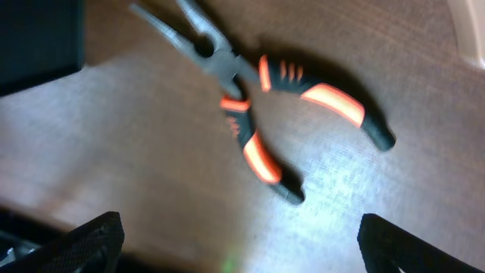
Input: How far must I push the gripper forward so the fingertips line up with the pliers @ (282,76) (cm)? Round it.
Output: Roughly 6 centimeters ahead of the tips.
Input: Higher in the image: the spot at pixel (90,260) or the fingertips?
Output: In the image, the fingertips appear higher than the spot at pixel (90,260).
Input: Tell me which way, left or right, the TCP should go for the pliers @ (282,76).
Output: Should be right.
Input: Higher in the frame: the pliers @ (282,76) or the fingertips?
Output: In the frame, the pliers @ (282,76) appears higher than the fingertips.
